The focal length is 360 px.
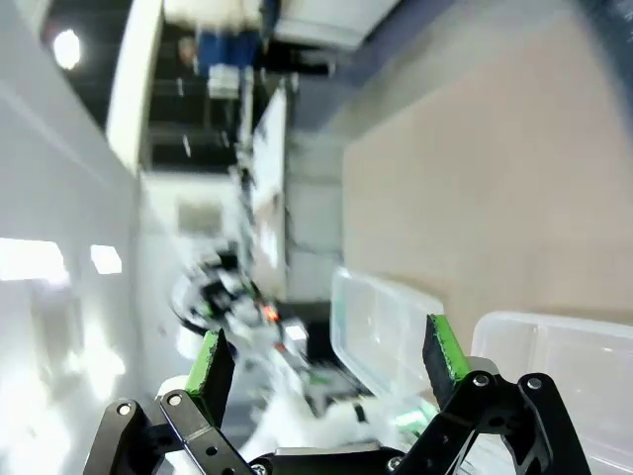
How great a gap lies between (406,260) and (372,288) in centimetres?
17.3

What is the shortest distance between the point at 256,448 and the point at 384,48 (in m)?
2.594

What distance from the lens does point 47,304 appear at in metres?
1.996

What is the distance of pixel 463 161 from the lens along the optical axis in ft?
1.820

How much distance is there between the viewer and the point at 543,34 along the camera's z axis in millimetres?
360

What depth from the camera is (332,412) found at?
2.785ft

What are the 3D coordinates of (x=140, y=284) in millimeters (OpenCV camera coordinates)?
(-2315, 523, 4316)

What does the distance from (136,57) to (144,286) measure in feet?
9.585

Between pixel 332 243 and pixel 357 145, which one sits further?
pixel 332 243

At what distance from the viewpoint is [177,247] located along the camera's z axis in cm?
445.1

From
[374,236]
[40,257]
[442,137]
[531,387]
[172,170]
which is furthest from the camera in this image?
[172,170]

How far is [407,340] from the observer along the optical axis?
0.724m

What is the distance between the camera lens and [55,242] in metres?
2.109

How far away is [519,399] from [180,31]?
5.168 metres

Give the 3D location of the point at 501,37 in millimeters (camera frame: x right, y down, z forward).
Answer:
(847, -951, 1296)

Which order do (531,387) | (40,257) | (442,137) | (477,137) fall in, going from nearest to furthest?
(531,387) → (477,137) → (442,137) → (40,257)

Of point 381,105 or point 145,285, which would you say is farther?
point 145,285

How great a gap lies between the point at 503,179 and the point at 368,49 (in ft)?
8.513

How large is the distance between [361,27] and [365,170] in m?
2.090

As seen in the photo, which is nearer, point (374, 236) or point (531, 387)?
point (531, 387)

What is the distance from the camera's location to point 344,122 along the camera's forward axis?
3095mm

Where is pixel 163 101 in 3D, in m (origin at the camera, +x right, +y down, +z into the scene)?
(-1.990, -1.857, 4.114)

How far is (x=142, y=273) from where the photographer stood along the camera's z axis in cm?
432.3
